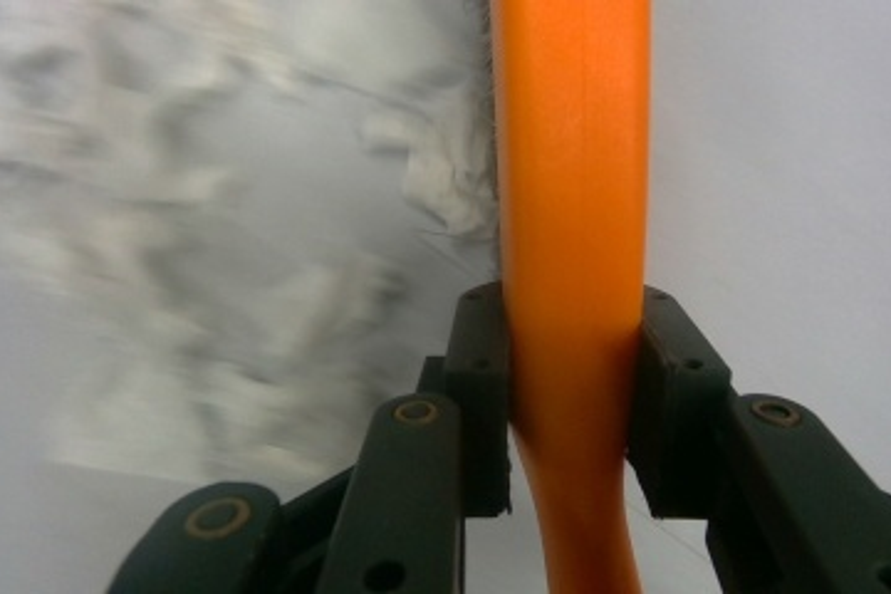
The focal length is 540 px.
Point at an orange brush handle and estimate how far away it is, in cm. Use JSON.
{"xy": [572, 223], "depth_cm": 8.1}
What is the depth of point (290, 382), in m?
0.154
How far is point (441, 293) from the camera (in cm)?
15.3
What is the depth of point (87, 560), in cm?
15.9
